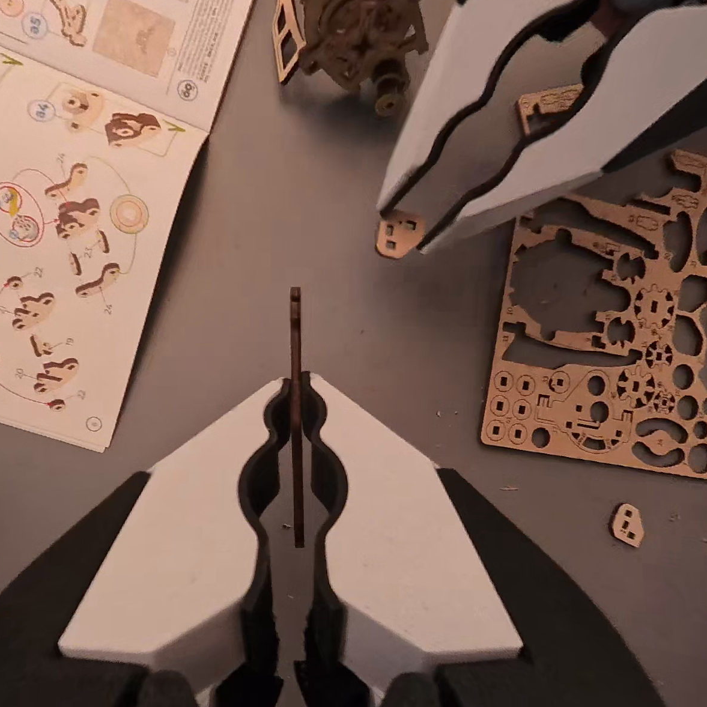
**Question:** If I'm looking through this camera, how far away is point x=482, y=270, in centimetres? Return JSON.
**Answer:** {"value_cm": 25.5}

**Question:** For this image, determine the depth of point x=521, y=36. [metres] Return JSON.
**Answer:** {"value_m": 0.169}

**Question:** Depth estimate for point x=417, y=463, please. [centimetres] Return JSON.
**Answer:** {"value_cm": 9.7}

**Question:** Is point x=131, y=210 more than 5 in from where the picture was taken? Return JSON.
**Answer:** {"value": true}

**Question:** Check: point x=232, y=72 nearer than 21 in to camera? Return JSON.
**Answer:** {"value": true}

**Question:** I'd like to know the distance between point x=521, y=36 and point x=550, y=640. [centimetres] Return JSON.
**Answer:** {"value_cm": 17.1}

